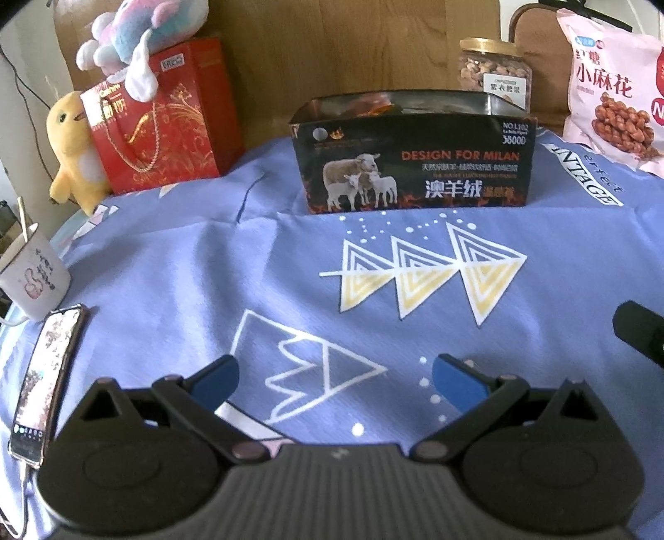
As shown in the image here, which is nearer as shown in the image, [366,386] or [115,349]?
[366,386]

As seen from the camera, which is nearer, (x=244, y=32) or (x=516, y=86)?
(x=516, y=86)

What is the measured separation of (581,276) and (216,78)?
0.458 meters

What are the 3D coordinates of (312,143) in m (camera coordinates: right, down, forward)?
(-0.021, -0.109, 0.219)

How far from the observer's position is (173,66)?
25.8 cm

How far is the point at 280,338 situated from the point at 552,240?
217mm

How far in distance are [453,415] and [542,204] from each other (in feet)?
0.727

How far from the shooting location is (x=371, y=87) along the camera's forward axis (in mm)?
395

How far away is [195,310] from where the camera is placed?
0.659ft

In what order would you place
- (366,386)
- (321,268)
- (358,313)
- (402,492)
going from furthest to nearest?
(321,268) > (358,313) > (366,386) > (402,492)

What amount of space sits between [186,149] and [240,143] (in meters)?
0.095

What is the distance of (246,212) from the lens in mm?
282

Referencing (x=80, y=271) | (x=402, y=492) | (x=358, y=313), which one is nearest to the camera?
(x=402, y=492)

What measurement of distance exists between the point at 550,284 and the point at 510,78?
287 millimetres

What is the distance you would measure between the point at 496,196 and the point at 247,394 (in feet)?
0.802

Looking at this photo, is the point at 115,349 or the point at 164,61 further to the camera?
the point at 164,61

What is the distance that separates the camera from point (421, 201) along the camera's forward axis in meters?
0.248

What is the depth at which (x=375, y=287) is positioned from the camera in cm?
19.9

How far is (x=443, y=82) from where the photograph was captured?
37.9 cm

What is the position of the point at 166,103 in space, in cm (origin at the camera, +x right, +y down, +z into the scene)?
(-21.8, -22.7, 29.2)

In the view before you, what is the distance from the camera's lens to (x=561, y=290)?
0.172 m

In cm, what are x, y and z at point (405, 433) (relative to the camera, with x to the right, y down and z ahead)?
(3.1, 7.0, 13.3)

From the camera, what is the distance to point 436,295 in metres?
0.188
